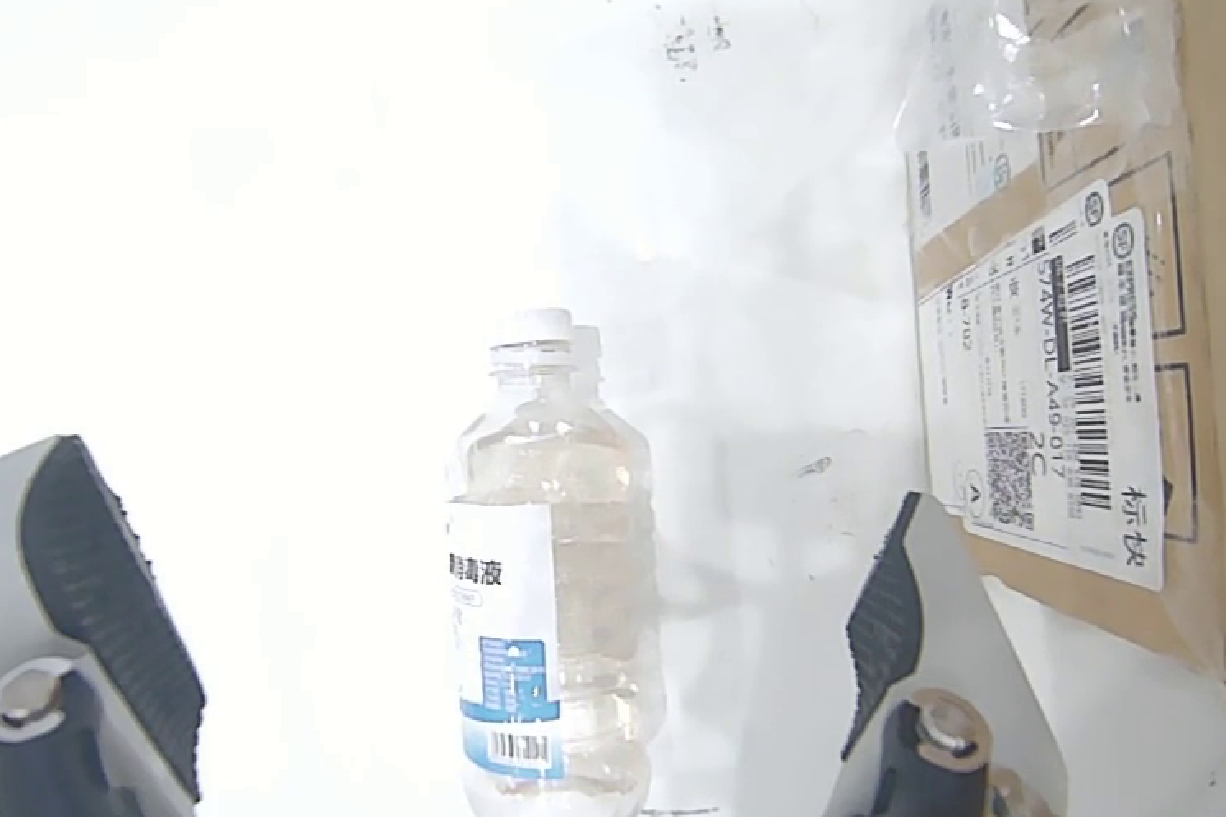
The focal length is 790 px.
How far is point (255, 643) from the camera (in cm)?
34.2
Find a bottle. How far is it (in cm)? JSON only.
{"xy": [553, 571], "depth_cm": 25.4}
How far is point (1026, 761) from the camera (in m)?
0.089
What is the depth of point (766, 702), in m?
0.304
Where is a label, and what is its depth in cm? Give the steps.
Pixel: (1041, 342)
Edge pixels: (1028, 228), (1052, 557)
Size in pixels = √((1052 - 1028)² + (557 - 228)²) = 330 px
Physical size ≈ 8.2 cm
Distance from the camera = focal length × physical size / size in pixels = 790 × 8.2 / 330 = 19.6 cm
